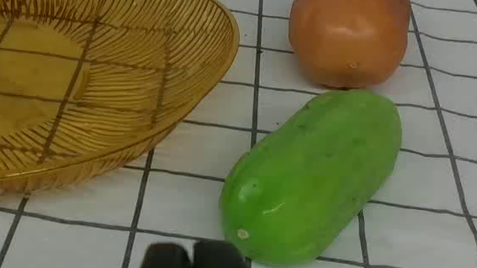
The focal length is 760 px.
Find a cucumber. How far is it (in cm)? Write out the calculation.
Location: (313, 170)
Edge pixels: (269, 134), (357, 213)
Apparent span = √((357 - 269)² + (213 - 134)²) = 118 px
Actual span ≈ 4.7 cm
Distance = focal length × actual span / apparent span = 760 × 4.7 / 118 = 30.3 cm
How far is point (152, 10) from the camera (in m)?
0.437
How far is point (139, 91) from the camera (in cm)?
39.2
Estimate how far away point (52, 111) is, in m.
0.375
